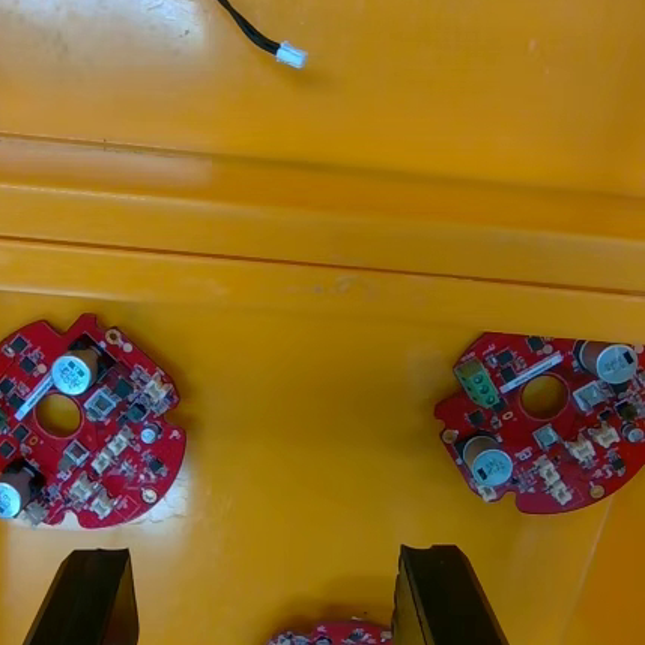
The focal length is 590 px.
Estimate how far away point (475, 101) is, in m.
0.214
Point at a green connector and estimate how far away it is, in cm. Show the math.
Location: (472, 378)
Opposite edges: (465, 363), (491, 407)
Size in the image = sqrt((491 - 465)^2 + (407 - 363)^2) = 51 px
True size: about 2.1 cm
Distance = focal length * true size / size in the image = 590 * 2.1 / 51 = 24.3 cm
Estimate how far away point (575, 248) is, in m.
0.166
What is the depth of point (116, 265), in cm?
16.2
